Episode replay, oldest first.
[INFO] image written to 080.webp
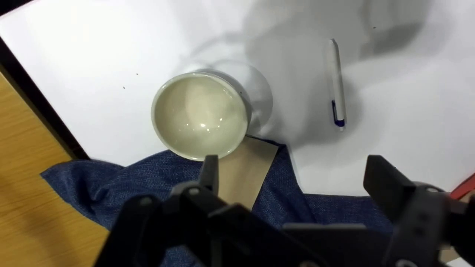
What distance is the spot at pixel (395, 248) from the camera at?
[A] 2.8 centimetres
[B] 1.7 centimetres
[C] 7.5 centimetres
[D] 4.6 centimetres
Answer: C
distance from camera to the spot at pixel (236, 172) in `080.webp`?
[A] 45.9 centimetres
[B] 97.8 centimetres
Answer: A
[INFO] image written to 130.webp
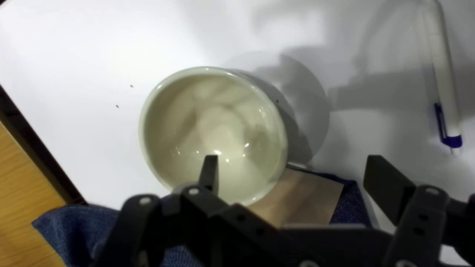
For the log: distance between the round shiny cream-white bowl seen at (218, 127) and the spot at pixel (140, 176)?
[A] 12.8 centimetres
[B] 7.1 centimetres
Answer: A
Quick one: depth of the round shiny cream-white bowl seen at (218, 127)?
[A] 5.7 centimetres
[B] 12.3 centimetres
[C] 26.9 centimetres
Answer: C
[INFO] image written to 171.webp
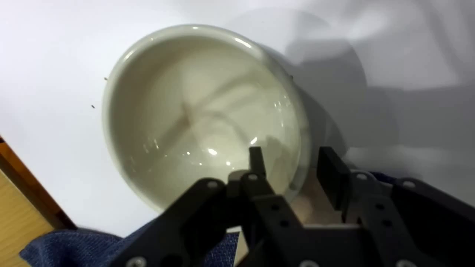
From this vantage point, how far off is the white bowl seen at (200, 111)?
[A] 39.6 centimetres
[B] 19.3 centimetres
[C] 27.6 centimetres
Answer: B
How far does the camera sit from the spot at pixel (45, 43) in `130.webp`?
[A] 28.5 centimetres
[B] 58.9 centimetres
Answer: A
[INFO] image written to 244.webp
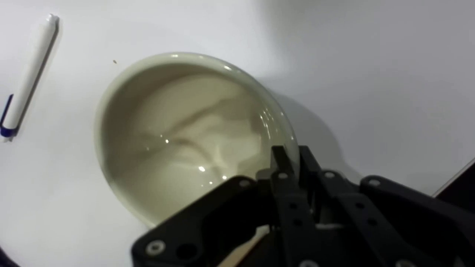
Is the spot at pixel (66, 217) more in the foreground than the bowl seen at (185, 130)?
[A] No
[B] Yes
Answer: A
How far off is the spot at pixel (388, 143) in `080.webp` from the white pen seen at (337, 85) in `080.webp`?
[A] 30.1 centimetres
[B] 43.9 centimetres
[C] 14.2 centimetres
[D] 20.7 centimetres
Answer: C
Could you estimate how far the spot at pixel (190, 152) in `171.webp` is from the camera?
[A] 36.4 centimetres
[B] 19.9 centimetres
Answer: B
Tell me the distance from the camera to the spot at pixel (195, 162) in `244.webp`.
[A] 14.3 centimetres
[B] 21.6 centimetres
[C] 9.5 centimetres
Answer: B
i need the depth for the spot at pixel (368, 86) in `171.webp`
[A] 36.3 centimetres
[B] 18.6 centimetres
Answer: B
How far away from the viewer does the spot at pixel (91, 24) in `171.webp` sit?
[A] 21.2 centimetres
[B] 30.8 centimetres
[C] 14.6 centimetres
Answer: A
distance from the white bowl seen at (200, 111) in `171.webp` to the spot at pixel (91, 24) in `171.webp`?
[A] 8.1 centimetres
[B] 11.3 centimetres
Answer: B
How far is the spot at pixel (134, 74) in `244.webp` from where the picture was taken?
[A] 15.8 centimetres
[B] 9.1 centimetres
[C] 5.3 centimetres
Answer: A
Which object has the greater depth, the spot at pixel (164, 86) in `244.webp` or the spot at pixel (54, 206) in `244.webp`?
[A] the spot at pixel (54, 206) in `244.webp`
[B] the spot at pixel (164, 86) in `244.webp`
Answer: A
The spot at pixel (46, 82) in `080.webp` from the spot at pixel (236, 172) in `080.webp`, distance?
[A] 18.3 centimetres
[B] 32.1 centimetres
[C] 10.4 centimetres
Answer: B
